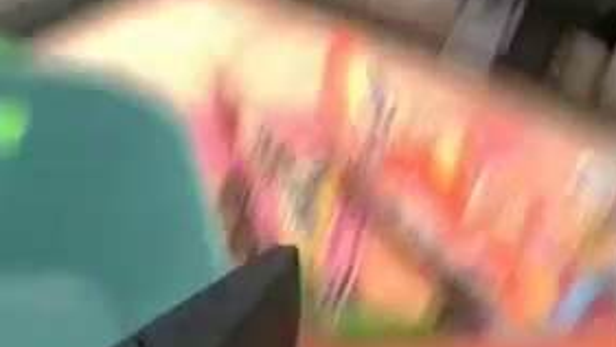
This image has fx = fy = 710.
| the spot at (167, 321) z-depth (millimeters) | 82 |
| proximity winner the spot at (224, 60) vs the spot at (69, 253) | spot at (69, 253) |
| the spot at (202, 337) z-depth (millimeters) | 77 |
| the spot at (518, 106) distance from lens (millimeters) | 648 |
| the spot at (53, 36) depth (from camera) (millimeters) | 564 |
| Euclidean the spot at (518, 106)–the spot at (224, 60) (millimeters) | 272 |
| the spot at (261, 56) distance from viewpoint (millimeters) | 614 |
